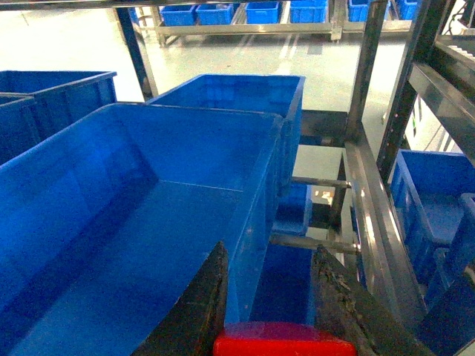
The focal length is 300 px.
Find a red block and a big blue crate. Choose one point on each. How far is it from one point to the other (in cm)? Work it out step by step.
Red block: pixel (241, 341), depth ≈ 7.0 cm
Big blue crate: pixel (116, 208), depth ≈ 54.8 cm
Difference across the image ≈ 23.2 cm
Depth difference = 54.8 − 7.0 = 47.8 cm
Total distance = √(difference across the image² + depth difference²) = √(23.2² + 47.8²) = 53.1 cm
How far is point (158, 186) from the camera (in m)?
0.595
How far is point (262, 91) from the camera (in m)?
0.910
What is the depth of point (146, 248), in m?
0.468
